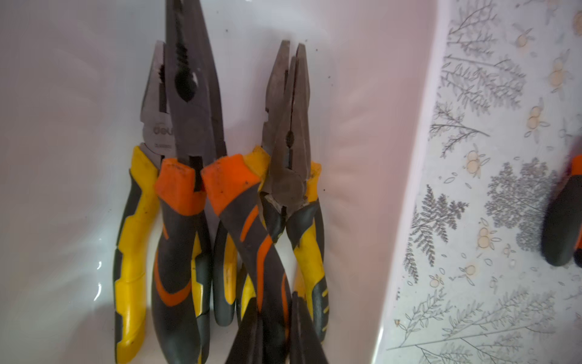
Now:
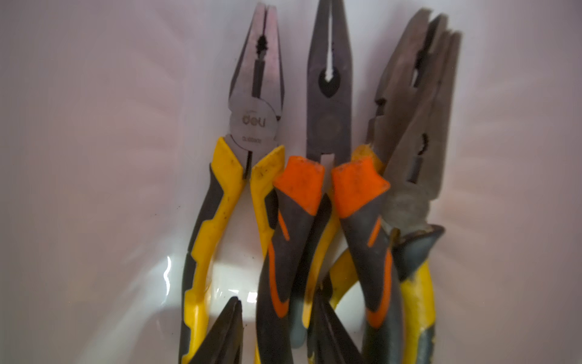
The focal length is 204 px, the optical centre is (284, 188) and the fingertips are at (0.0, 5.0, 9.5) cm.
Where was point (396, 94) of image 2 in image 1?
[274, 103]
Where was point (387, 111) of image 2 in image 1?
[268, 116]
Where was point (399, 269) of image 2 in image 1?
[290, 239]
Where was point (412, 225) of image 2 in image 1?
[294, 202]
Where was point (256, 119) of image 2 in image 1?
[165, 129]
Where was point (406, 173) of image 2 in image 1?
[284, 162]
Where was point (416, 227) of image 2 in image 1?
[297, 203]
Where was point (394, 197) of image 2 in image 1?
[279, 182]
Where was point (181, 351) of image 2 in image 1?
[116, 339]
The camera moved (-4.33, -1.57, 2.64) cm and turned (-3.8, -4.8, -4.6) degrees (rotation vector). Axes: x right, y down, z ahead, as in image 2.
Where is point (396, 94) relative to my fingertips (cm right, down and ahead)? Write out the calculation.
In image 1: (274, 103)
Lens distortion: small
Corrected for the turn = (274, 103) rotated by (3.8, 4.8, 4.6) degrees = (299, 87)
Shift in x = 299 - 396 = -97 px
Pixels from centre = 299 - 284 = 15 px
Depth = (focal length * move right - pixels from centre * move ahead) / shift = (204 * (-4.33) - 15 * 2.64) / (-97) = (-883.32 - 39.6) / (-97) = -922.92 / (-97) = 9.5 cm
Right of the camera ~ 5.2 cm
Down from the camera ~ -4.1 cm
From the fingertips = (right, down, depth) - fingertips = (5.2, -4.1, 9.5) - (0.0, 5.0, 9.5) = (5.2, -9.1, 0.0) cm
Between the fingers? no
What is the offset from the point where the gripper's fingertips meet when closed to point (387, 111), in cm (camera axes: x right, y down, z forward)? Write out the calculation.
In image 1: (268, 116)
Lens distortion: small
Corrected for the turn = (268, 116) rotated by (3.8, 4.8, 4.6) degrees = (291, 100)
Shift in x = 291 - 387 = -96 px
Pixels from centre = 291 - 284 = 7 px
Depth = (focal length * move right - pixels from centre * move ahead) / shift = (204 * (-4.33) - 7 * 2.64) / (-96) = (-883.32 - 18.48) / (-96) = -901.8 / (-96) = 9.4 cm
Right of the camera ~ 4.8 cm
Down from the camera ~ -3.3 cm
From the fingertips = (right, down, depth) - fingertips = (4.8, -3.3, 9.4) - (0.0, 5.0, 9.5) = (4.8, -8.3, -0.1) cm
Between the fingers? no
